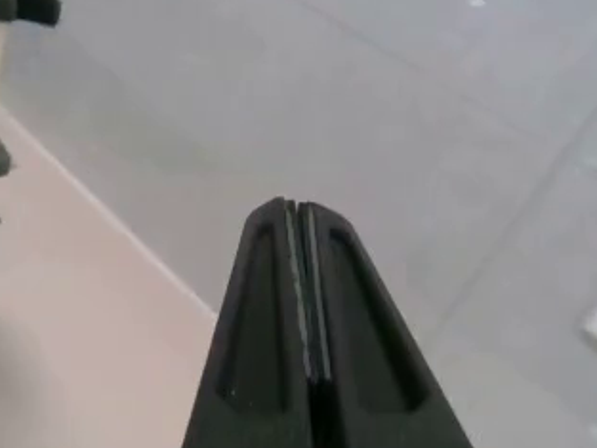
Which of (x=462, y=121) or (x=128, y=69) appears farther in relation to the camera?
(x=128, y=69)

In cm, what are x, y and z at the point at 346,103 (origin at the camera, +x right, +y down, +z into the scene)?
(5.3, -13.7, 72.0)

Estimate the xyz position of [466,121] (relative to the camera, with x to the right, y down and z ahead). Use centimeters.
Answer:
(16.9, -10.5, 65.1)

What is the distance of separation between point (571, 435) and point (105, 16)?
0.812 metres

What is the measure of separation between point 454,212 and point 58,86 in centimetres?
66.7

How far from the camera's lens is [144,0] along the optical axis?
2.888 feet

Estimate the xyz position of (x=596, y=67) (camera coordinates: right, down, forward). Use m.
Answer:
(0.268, -0.142, 0.589)

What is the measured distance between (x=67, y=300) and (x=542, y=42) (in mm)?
589

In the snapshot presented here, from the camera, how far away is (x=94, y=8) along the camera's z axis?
36.69 inches

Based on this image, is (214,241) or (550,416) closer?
(550,416)

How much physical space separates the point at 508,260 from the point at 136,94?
0.558 m

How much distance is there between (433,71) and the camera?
0.667m

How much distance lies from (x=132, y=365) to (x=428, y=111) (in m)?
0.432

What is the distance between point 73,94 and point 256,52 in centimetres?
35.0

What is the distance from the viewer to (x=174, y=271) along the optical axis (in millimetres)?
864

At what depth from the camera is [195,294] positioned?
33.25 inches

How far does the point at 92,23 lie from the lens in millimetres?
935

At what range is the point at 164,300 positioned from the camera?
833 millimetres

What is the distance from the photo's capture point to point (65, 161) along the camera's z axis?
0.978 m

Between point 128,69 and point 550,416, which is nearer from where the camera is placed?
point 550,416

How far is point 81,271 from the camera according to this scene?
0.805 metres
